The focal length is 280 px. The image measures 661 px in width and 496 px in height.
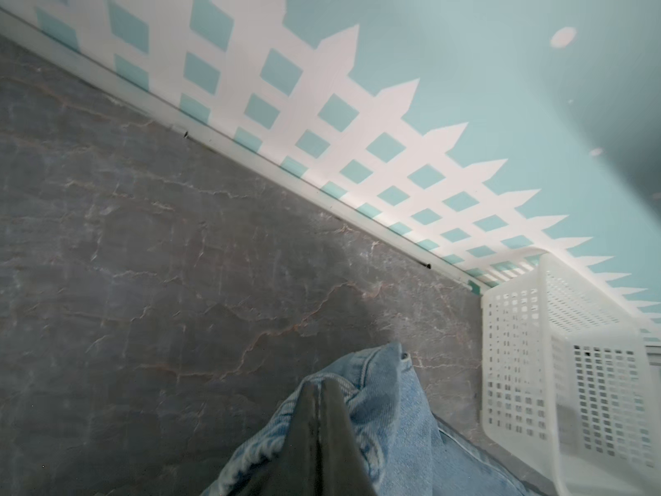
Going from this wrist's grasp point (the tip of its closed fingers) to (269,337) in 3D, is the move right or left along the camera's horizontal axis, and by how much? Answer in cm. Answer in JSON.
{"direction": "left", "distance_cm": 5.6}

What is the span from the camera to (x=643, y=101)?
0.21 m

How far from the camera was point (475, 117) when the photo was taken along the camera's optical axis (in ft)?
0.79

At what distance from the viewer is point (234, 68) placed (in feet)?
0.78

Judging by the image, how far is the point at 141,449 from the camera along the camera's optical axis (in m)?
0.20

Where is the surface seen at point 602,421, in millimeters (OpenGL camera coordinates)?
(471, -282, -512)

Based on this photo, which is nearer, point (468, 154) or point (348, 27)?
point (348, 27)

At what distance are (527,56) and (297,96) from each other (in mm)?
176

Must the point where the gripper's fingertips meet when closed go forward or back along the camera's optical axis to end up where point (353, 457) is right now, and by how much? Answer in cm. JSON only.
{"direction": "back", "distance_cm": 3.2}

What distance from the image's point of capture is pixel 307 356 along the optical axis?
0.29 meters

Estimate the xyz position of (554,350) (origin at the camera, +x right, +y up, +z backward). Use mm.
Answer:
(409, -175, -534)

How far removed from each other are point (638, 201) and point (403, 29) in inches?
11.38

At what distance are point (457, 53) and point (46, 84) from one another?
32.8 centimetres

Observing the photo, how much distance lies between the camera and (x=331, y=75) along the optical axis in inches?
9.05

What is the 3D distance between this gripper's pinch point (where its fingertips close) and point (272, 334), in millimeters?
187

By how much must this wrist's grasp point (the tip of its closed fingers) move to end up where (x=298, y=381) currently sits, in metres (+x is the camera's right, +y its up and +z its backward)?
(-0.027, -0.075, -0.180)

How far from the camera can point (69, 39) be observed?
0.24 metres

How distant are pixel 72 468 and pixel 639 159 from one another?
49.1cm

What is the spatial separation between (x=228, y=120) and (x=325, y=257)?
0.18m

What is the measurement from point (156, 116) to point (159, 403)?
24.6cm

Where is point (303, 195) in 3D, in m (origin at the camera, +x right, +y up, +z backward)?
(-0.033, 0.059, -0.333)

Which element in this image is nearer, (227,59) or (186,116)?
(227,59)

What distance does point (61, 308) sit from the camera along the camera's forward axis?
0.638ft

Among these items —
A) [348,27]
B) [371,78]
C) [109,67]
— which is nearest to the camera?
[348,27]

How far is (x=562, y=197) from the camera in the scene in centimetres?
30.3

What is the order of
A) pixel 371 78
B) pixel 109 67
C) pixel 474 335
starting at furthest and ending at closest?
pixel 474 335 → pixel 109 67 → pixel 371 78

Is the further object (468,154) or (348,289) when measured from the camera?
(348,289)
